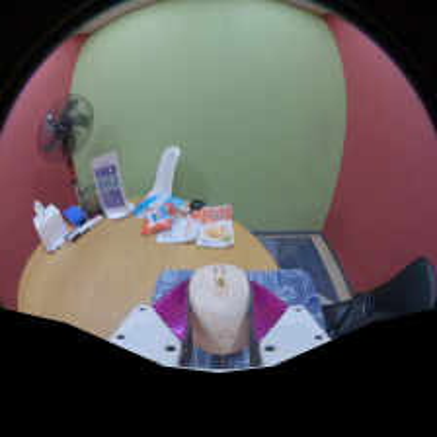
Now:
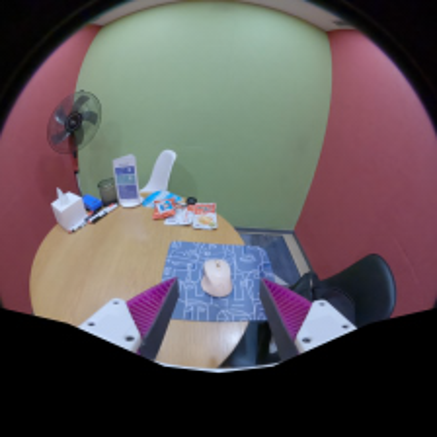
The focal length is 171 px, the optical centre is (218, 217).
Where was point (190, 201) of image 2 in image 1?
[195, 206]
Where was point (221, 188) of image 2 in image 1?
[238, 187]
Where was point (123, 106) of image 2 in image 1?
[120, 106]
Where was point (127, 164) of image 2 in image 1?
[108, 163]
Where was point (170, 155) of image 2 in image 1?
[174, 151]
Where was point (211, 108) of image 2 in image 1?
[217, 96]
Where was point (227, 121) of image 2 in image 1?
[237, 110]
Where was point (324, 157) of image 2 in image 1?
[349, 144]
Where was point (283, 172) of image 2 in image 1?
[308, 165]
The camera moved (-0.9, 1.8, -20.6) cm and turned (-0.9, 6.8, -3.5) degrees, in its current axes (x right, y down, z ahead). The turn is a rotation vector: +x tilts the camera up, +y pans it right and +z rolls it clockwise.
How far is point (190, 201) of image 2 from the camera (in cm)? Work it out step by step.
Match in image 1: (195, 206)
Lens distortion: small
Corrected for the turn = (195, 206) rotated by (0.9, -6.8, 3.5) degrees = (175, 201)
Disparity in x = 175 − 190 = -15 px
Pixels from centre = 175 − 218 = -43 px
Depth = (focal length × move right − pixels from centre × move ahead) ÷ disparity = (171 × (-0.9) − (-43) × (-20.6)) ÷ (-15) = (-153.9 − 885.8) ÷ (-15) = -1039.7 ÷ (-15) = 69.3 cm
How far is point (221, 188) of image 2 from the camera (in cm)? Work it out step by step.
Match in image 1: (238, 187)
Lens distortion: small
Corrected for the turn = (238, 187) rotated by (0.9, -6.8, 3.5) degrees = (220, 185)
Disparity in y = 185 − 188 = -3 px, too small to triangulate
Depth by eye ≈ 150.9 cm
